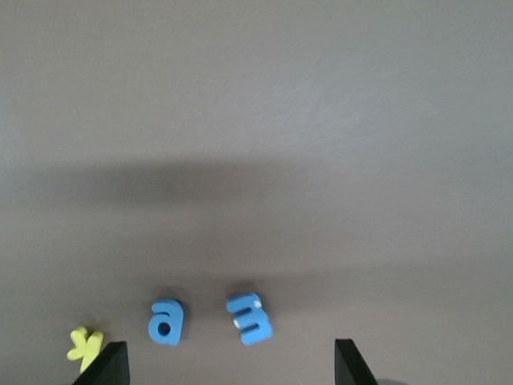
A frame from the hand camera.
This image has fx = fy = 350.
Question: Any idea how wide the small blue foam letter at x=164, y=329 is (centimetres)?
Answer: 2.3 cm

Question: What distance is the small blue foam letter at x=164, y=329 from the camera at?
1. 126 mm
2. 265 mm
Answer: 2

